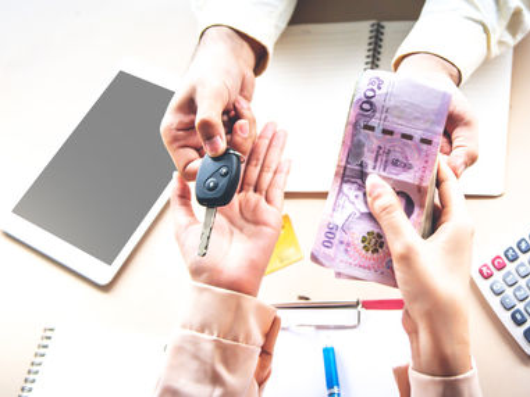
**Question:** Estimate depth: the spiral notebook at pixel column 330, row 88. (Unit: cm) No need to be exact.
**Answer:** 56 cm

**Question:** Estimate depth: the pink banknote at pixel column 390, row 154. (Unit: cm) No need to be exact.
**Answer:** 46 cm

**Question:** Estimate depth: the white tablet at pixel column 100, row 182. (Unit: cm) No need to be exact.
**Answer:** 57 cm

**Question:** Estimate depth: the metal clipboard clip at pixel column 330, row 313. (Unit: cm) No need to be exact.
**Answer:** 49 cm

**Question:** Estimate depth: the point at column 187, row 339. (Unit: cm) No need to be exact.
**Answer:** 43 cm

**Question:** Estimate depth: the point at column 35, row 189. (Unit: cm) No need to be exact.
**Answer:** 58 cm

